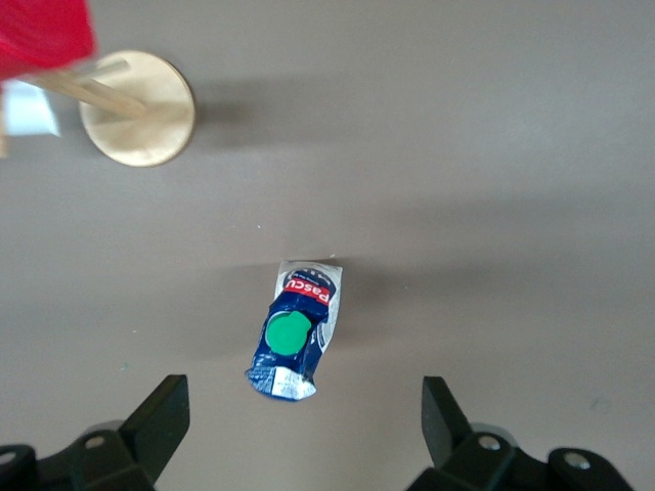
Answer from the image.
Q1. For the fingertips, which is closer: the milk at column 297, row 329 or the red cup at column 41, row 37?
A1. the milk

